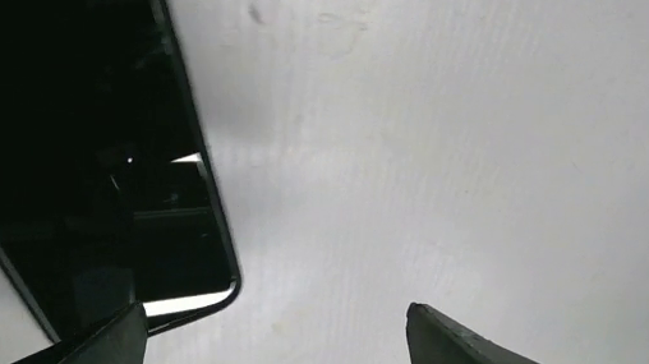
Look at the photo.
The phone @ [61, 133] sits 14.5 cm from the camera.
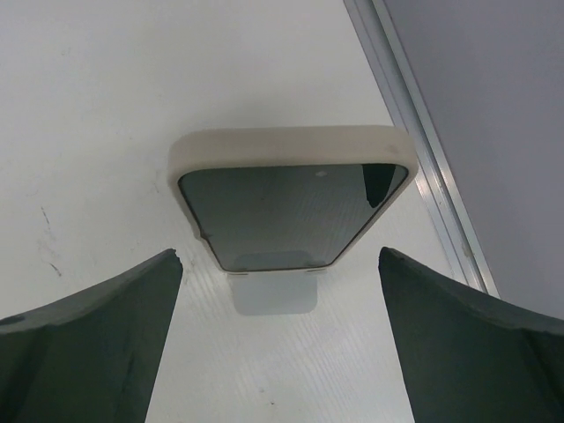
The metal rail @ [423, 150] sits 29.8 cm from the camera.
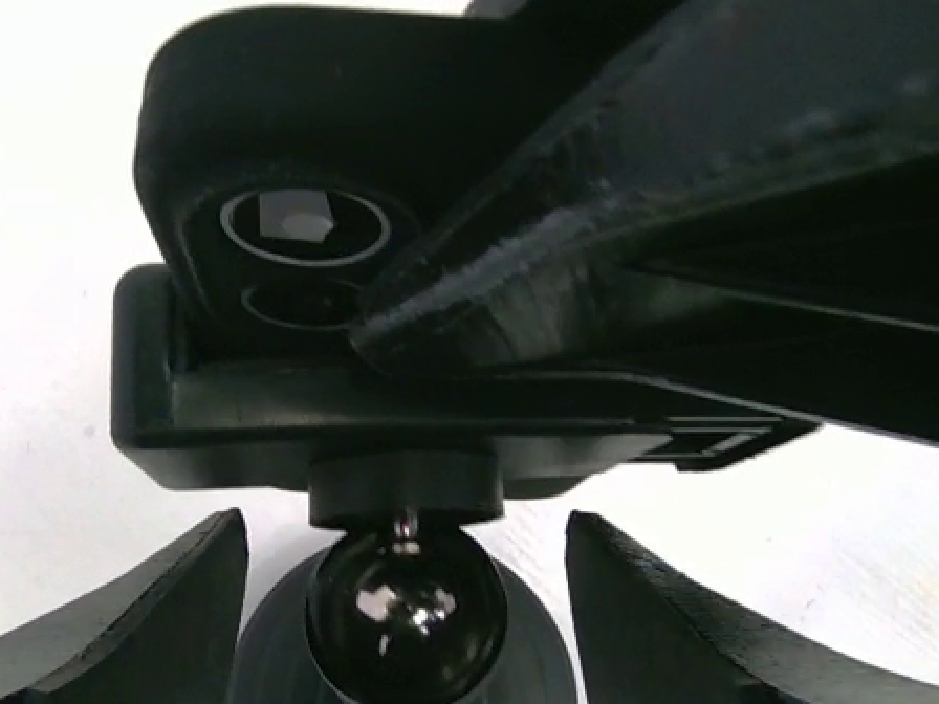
The holder plate @ [430, 426] sits 10.3 cm from the camera.
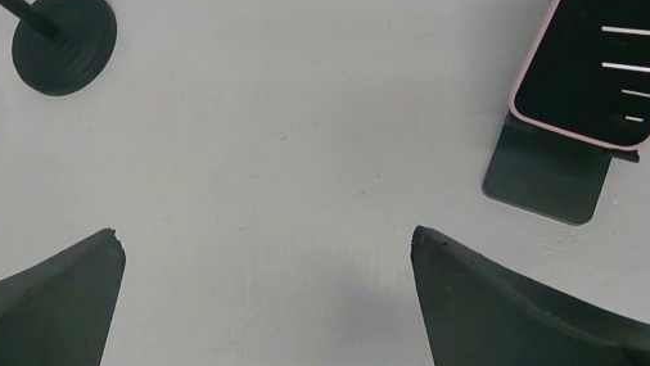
The stand @ [62, 39] sits 47.5 cm from the camera.
